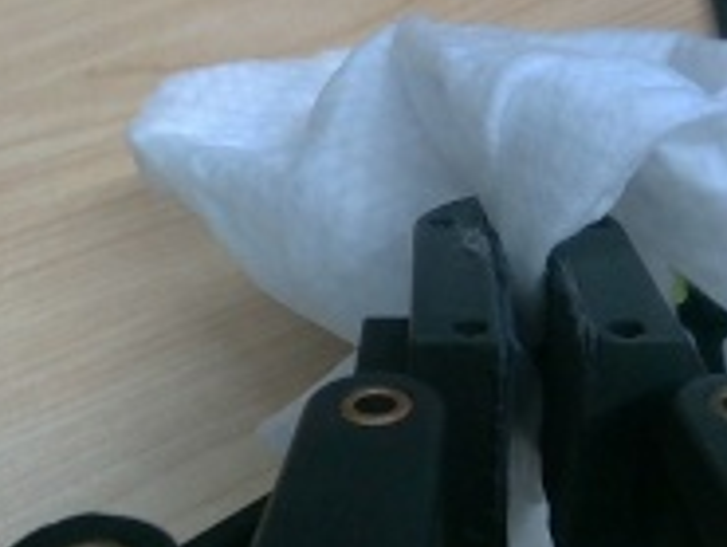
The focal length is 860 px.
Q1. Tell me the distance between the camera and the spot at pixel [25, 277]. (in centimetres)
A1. 18.1 cm.

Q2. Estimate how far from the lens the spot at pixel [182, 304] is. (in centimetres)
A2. 17.9 cm.

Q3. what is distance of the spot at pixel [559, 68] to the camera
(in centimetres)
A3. 9.1 cm.

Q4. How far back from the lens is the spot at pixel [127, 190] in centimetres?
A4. 19.3 cm.

